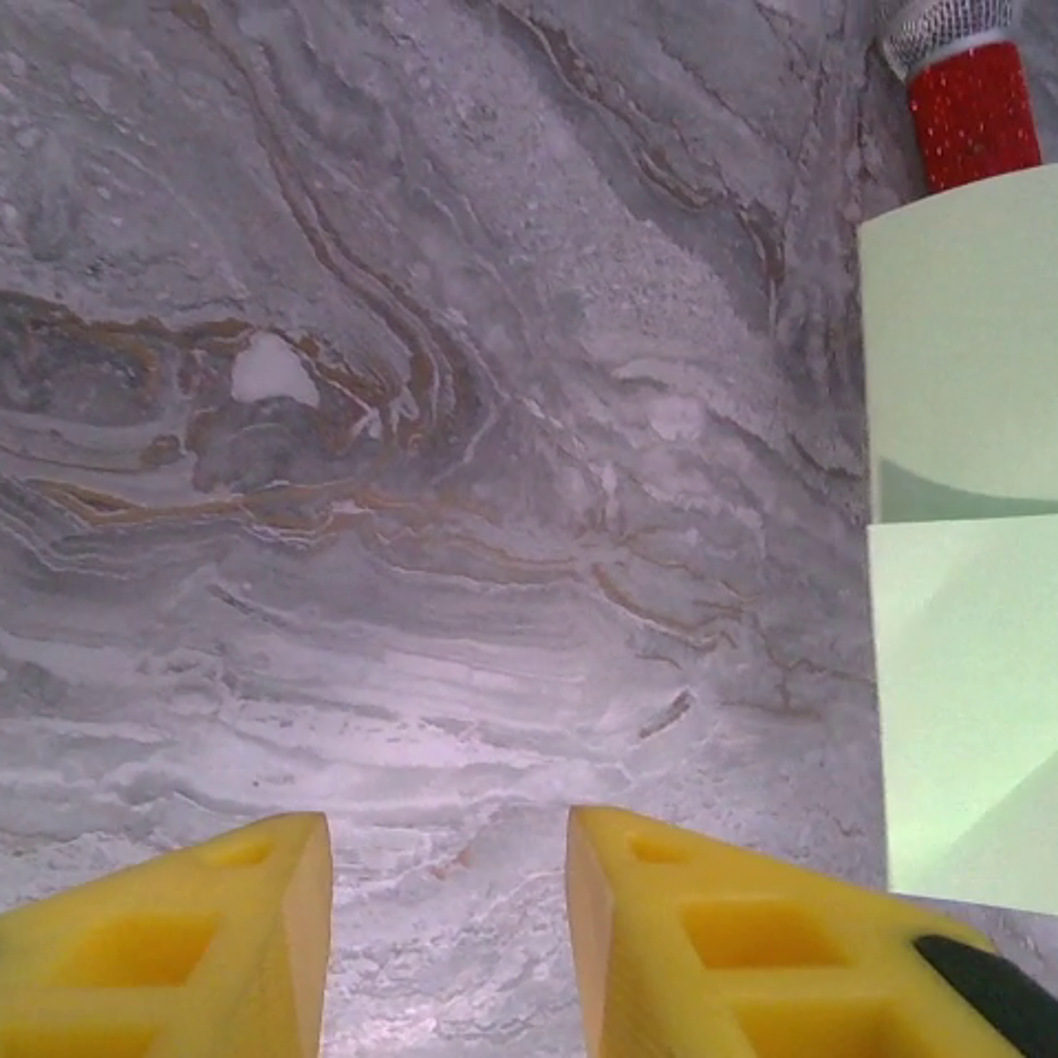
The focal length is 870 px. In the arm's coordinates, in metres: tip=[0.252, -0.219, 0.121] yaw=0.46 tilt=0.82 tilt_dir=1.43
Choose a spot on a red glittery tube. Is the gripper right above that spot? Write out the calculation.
Red glittery tube: pixel (973, 111)
Where the gripper would land: (182, 782)
Offset right in the picture ≈ 0.280 m
Offset up in the picture ≈ 0.241 m
Picture right, in the arm's axes = (cos(yaw), sin(yaw)) = (cos(0.46), sin(0.46)) = (0.896, 0.444)
Picture up, in the arm's axes = (-sin(yaw), cos(yaw)) = (-0.444, 0.896)
Move = offset right · picture right + offset up · picture up = 0.280 · (0.896, 0.444) + 0.241 · (-0.444, 0.896) = (0.144, 0.340) m
New position = tip + move = (0.252, -0.219) + (0.144, 0.340) = (0.396, 0.121) m
Distance to move = √(0.144² + 0.340²) = 0.369 m
Lined up (within 0.02 m)? 0.369 ≥ 0.02, so no
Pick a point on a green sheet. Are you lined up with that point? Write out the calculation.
Green sheet: pixel (997, 276)
Where the gripper would land: (182, 782)
Offset right in the picture ≈ 0.186 m
Offset up in the picture ≈ 0.128 m
Picture right, in the arm's axes = (cos(yaw), sin(yaw)) = (cos(0.46), sin(0.46)) = (0.896, 0.444)
Picture up, in the arm's axes = (-sin(yaw), cos(yaw)) = (-0.444, 0.896)
Move = offset right · picture right + offset up · picture up = 0.186 · (0.896, 0.444) + 0.128 · (-0.444, 0.896) = (0.110, 0.197) m
New position = tip + move = (0.252, -0.219) + (0.110, 0.197) = (0.362, -0.022) m
Distance to move = √(0.110² + 0.197²) = 0.226 m
Lined up (within 0.02 m)? 0.226 ≥ 0.02, so no
